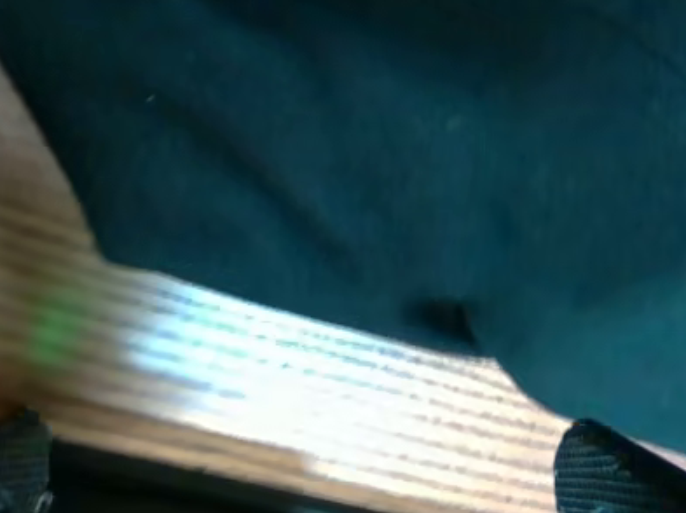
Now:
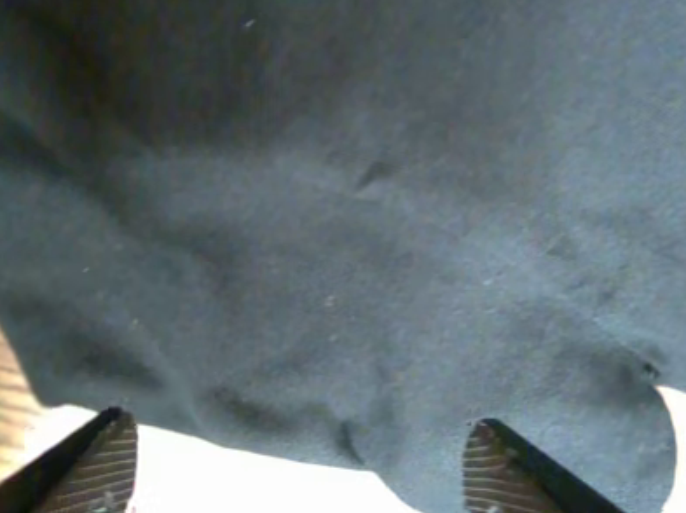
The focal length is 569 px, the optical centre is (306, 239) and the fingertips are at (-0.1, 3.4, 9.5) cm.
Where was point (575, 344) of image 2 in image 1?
out of view
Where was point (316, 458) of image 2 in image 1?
[418, 337]
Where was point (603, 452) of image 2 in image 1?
out of view
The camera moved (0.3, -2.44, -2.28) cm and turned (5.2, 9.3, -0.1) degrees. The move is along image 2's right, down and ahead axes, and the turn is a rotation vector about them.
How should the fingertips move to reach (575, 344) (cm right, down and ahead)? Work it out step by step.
Match in image 1: out of view, so can't triangulate
Depth: about 14.9 cm
Right of the camera = (x - centre x) * depth / focal length = (575 - 306) * 14.9 / 569 = 7.0 cm
Down from the camera = (y - centre y) * depth / focal length = (344 - 239) * 14.9 / 569 = 2.7 cm
Offset = (right, down, depth) - fingertips = (7.0, 2.7, 14.9) - (-0.1, 3.4, 9.5) = (7.1, -0.7, 5.4) cm
Would closing now pinch that exact spot? no
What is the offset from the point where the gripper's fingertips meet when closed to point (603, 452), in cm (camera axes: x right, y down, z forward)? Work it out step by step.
Match in image 1: out of view, so can't triangulate
Depth: about 14.9 cm
Right of the camera = (x - centre x) * depth / focal length = (603 - 306) * 14.9 / 569 = 7.8 cm
Down from the camera = (y - centre y) * depth / focal length = (452 - 239) * 14.9 / 569 = 5.6 cm
Offset = (right, down, depth) - fingertips = (7.8, 5.6, 14.9) - (-0.1, 3.4, 9.5) = (7.9, 2.2, 5.4) cm
Would closing now pinch that exact spot? no
